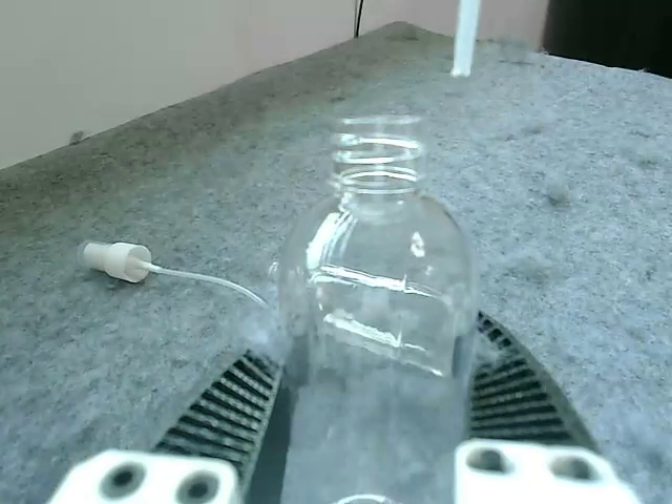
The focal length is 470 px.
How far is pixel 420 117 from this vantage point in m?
0.449

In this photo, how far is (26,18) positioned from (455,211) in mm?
364

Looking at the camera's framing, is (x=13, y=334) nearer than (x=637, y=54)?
Yes

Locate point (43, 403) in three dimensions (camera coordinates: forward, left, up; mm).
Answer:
(227, 139, -73)

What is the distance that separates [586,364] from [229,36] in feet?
1.520

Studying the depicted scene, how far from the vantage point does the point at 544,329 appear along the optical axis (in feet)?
0.813

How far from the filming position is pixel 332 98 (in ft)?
1.613

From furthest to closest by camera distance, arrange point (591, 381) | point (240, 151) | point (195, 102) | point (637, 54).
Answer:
point (637, 54) → point (195, 102) → point (240, 151) → point (591, 381)

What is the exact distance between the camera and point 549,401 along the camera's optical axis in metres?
0.091

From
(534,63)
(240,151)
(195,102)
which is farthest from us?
(534,63)

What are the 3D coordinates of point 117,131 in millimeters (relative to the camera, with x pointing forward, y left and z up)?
(445, 204, 111)

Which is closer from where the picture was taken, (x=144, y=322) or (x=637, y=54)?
(x=144, y=322)

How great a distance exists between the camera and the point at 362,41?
62.8 cm

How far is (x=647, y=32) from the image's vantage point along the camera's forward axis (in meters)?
1.007

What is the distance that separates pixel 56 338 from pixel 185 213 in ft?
0.398

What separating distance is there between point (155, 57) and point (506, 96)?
34.7cm

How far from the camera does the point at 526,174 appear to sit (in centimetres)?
36.4

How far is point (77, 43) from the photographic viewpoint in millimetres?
406

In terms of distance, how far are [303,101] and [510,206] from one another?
250 millimetres

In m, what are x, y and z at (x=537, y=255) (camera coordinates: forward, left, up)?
(0.292, -0.124, -0.003)

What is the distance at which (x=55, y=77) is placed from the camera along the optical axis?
1.325ft

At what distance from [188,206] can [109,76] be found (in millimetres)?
182

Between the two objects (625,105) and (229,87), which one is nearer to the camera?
(625,105)
